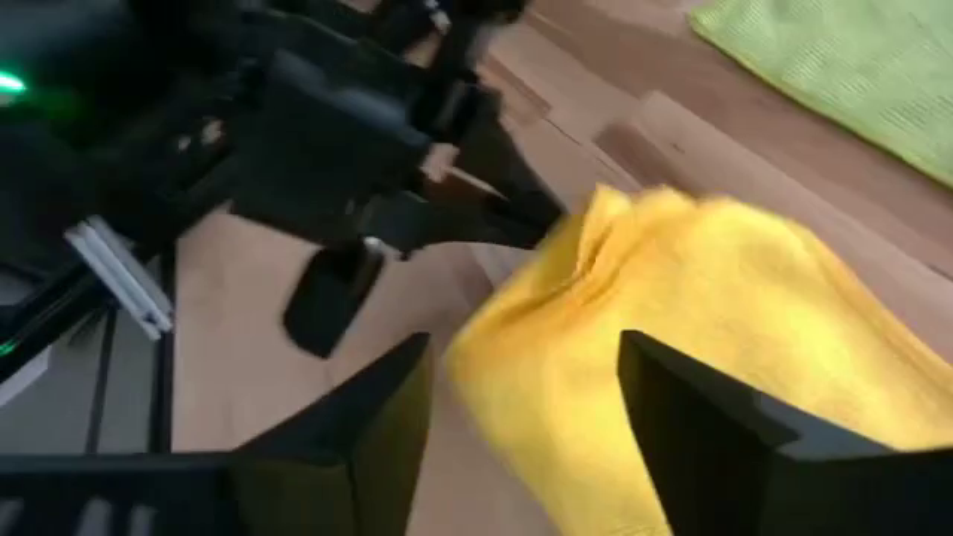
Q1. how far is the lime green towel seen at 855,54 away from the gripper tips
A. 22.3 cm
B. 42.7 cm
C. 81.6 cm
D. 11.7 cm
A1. A.

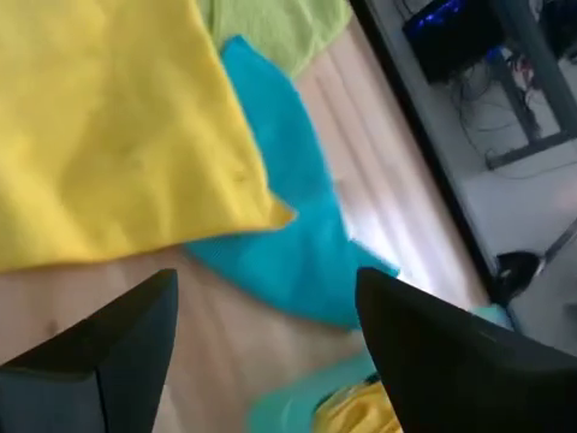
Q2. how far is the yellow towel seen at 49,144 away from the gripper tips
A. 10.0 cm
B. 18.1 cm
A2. B.

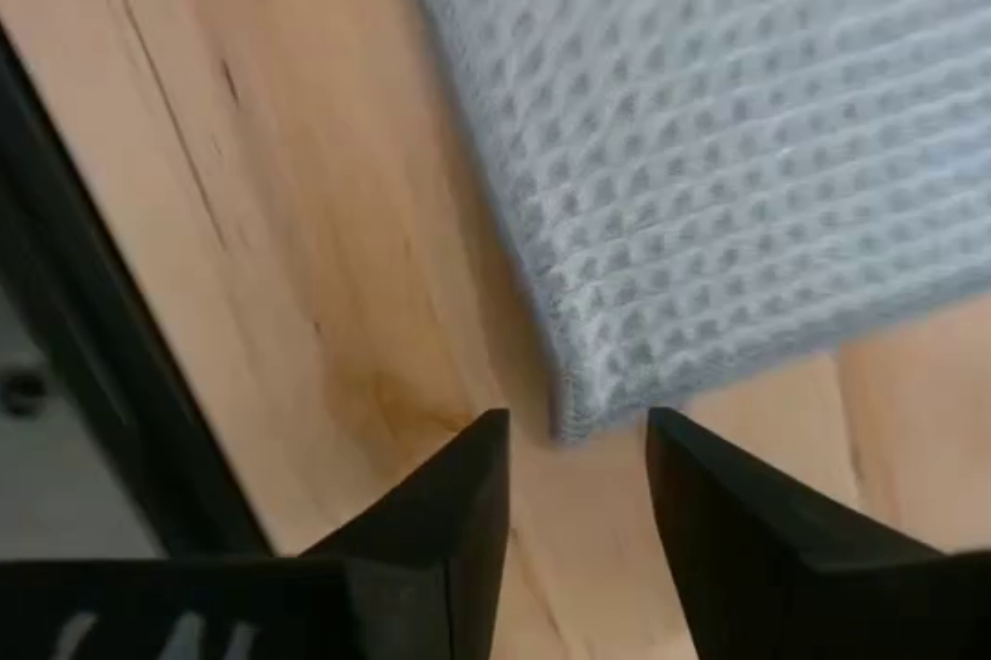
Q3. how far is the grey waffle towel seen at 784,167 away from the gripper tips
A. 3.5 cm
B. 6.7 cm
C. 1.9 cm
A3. B.

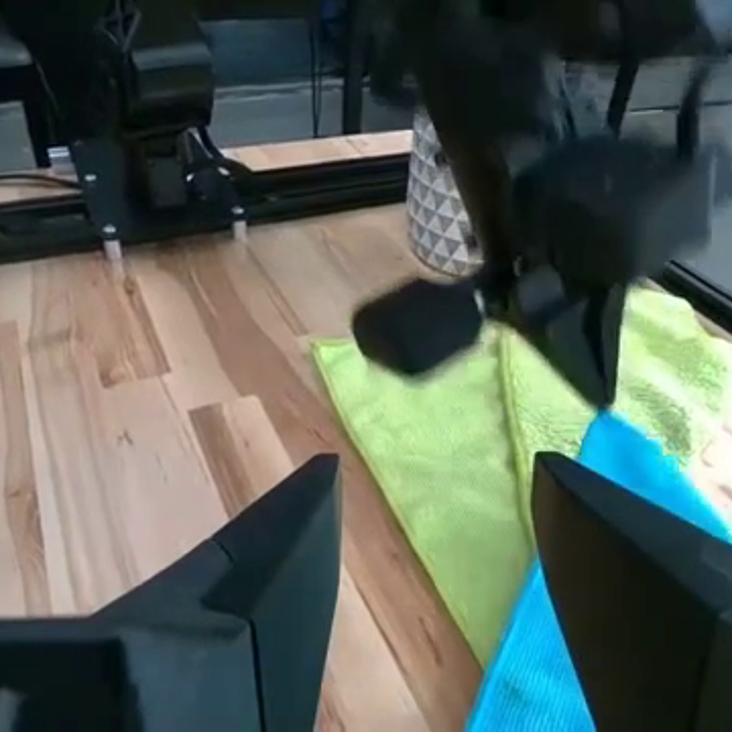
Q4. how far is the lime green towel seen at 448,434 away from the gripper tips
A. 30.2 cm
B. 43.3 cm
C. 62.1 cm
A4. A.

